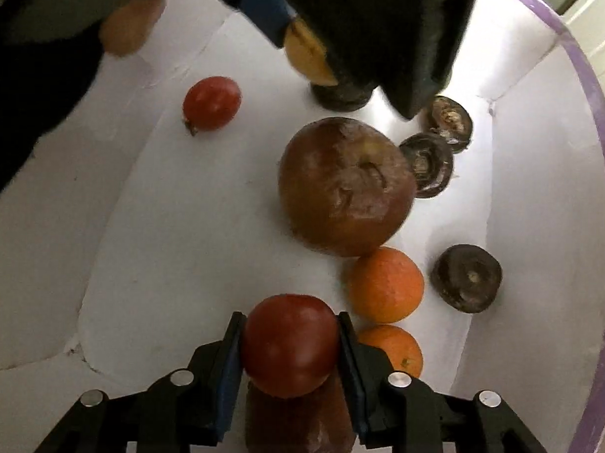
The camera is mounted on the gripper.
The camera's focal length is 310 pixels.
If you convert top-origin pixel y to y-up coordinates using y' = height - y, which has the smaller y', the large dark red fruit located at column 291, row 339 or the brown fruit located at column 346, row 183?
(A) the brown fruit
(B) the large dark red fruit
B
Sweeping the gripper from the image's right edge toward its left edge, which object does it meet first, the orange located at column 385, row 281 or the large dark red fruit located at column 291, row 339?
(A) the orange
(B) the large dark red fruit
A
Does a band rising from the image's bottom edge touch the orange located at column 385, row 281 before it touches the brown fruit located at column 346, row 183?
(A) yes
(B) no
A
To make the large dark red fruit located at column 291, row 339 bump the orange located at column 385, row 281 by a sideways shove, should the shove go leftward or rightward, as the camera sees it?
(A) rightward
(B) leftward
A
Comparing the brown fruit located at column 346, row 183 with the large dark red fruit located at column 291, row 339, is it an error to call the brown fruit located at column 346, row 183 the larger one?
(A) no
(B) yes
A
